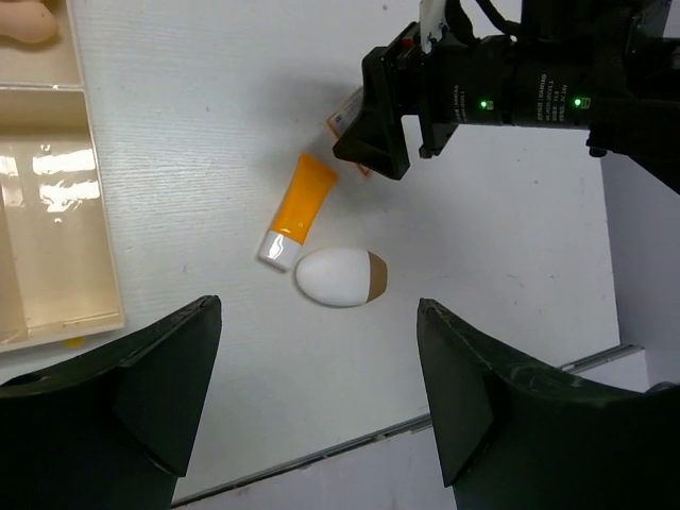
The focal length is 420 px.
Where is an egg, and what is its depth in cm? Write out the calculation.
Pixel: (340, 277)
Opposite edges: (294, 277), (387, 277)
Size in the image = 387 - 294 = 93 px
Real size ≈ 10.0 cm
Depth = focal length · real size / size in the image = 420 · 10.0 / 93 = 45.2 cm
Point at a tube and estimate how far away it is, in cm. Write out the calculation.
Pixel: (298, 207)
Opposite edges: (270, 265), (321, 162)
Size in the image = √((321 - 270)² + (265 - 162)²) = 115 px
Real size ≈ 11.9 cm
Depth = focal length · real size / size in the image = 420 · 11.9 / 115 = 43.5 cm
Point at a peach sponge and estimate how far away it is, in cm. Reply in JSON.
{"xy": [27, 21], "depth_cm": 30.5}
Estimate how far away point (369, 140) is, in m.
0.339
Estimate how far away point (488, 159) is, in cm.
54.6
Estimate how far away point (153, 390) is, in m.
0.096
